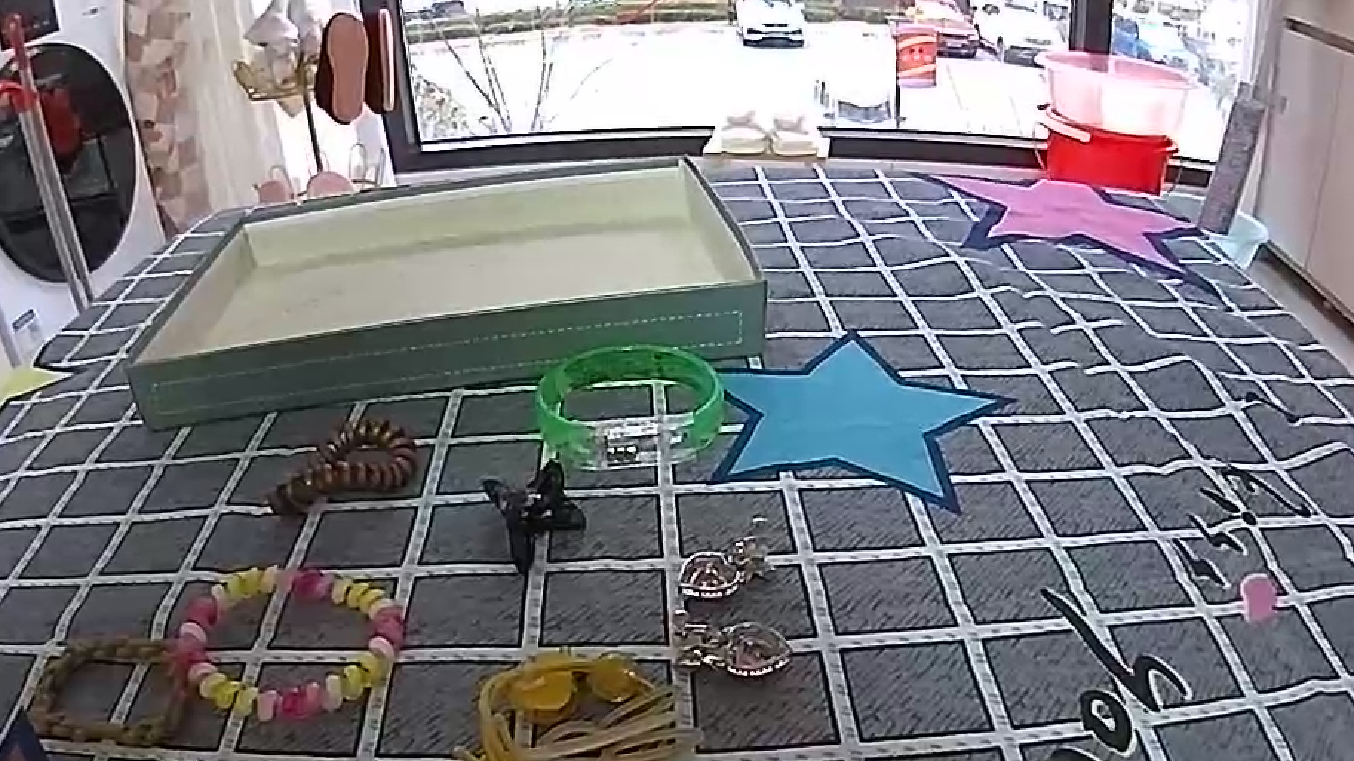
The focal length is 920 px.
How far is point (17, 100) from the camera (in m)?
1.089
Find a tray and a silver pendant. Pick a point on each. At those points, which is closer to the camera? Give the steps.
Tray: pixel (441, 285), depth ≈ 48.5 cm
Silver pendant: pixel (712, 573), depth ≈ 28.5 cm
Compare the depths: 28.5 < 48.5
Answer: silver pendant
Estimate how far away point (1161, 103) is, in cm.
158.2
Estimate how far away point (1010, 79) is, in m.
1.940
